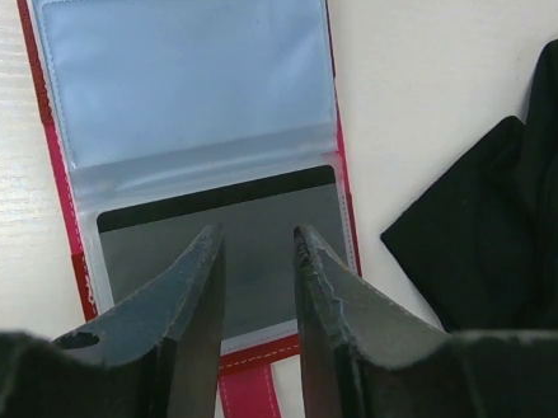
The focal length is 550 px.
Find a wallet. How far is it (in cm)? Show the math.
Location: (174, 12)
Opposite edges: (52, 163), (341, 128)
Size in the image = sqrt((341 - 52)**2 + (163 - 128)**2) = 291 px
Real size ~ 10.1 cm
Depth = focal length * real size / size in the image = 550 * 10.1 / 291 = 19.1 cm
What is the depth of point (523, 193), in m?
0.22
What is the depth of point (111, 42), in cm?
17.3
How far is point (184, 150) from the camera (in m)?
0.18
